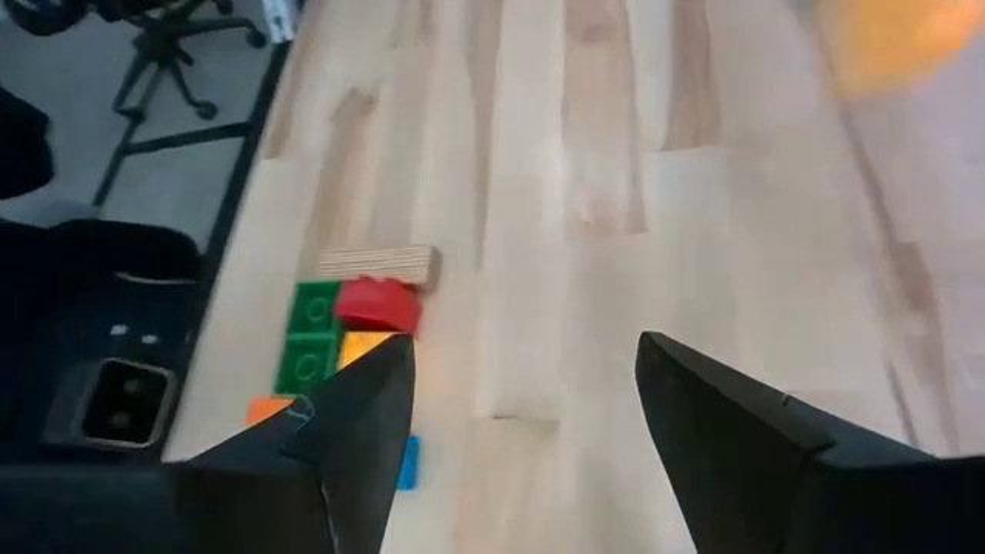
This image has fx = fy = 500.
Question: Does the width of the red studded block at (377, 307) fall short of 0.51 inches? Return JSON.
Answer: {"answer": false}

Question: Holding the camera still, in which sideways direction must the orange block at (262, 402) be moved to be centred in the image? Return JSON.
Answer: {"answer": "right"}

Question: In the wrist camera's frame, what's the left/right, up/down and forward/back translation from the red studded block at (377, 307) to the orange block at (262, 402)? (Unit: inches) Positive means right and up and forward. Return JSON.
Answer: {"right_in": -2.4, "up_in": -1.9, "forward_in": 0.1}

